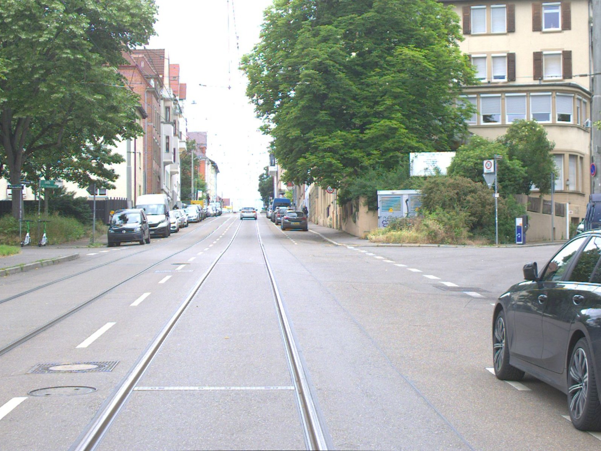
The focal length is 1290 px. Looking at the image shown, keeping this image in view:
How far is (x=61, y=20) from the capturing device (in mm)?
53634

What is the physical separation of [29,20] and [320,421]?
1848 inches

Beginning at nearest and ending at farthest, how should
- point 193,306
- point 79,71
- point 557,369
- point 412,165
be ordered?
point 557,369 < point 193,306 < point 79,71 < point 412,165

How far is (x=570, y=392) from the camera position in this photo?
972 centimetres

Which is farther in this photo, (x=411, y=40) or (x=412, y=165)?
(x=411, y=40)

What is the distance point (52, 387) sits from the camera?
1099 cm

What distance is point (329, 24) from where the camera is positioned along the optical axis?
240 ft

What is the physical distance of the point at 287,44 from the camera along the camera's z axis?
74.2 metres

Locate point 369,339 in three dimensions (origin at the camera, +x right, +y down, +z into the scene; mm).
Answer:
(798, 1304, 14872)

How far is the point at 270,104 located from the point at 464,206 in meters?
17.3

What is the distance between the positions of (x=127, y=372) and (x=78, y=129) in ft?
177

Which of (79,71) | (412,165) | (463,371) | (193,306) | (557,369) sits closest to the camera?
(557,369)

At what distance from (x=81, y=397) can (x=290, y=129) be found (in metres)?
62.8

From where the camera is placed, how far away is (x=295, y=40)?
78.6 meters

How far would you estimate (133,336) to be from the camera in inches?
587

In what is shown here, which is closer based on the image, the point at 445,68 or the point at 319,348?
the point at 319,348

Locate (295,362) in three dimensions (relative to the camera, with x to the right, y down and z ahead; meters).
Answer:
(-0.05, 1.32, 12.56)

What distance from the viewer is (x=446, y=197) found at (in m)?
62.8

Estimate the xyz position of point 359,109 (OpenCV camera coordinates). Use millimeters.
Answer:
(3350, -6571, 73208)

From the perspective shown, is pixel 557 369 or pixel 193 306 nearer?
pixel 557 369

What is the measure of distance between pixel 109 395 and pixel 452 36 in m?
68.5

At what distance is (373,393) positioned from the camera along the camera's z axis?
10.5 m

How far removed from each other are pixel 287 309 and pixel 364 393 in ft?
27.2
